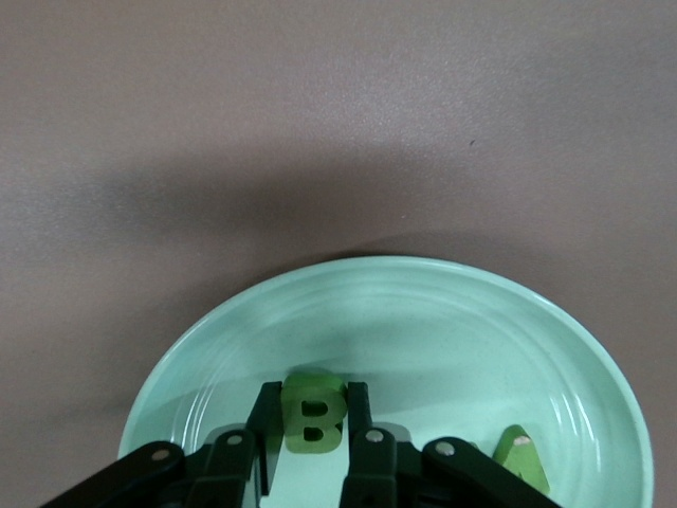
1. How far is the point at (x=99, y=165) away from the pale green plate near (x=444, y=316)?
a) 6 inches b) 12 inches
a)
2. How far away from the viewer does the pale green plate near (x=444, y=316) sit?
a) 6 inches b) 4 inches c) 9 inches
a)
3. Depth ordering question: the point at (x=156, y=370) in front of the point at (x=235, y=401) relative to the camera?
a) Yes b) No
a)
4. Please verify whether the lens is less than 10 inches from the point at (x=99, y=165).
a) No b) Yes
b)
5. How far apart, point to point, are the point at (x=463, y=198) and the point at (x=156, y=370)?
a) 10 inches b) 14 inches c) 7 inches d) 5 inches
d)
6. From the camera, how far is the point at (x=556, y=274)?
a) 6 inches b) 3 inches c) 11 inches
a)
